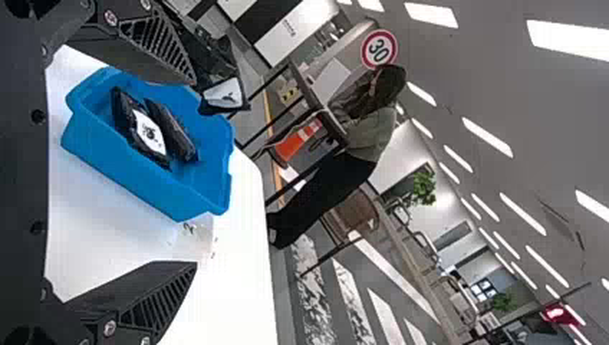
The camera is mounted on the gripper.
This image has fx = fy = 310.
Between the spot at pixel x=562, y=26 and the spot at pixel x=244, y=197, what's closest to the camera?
spot at pixel x=244, y=197
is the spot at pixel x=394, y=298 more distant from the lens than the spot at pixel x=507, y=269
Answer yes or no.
no
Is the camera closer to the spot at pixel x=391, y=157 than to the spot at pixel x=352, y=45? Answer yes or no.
no
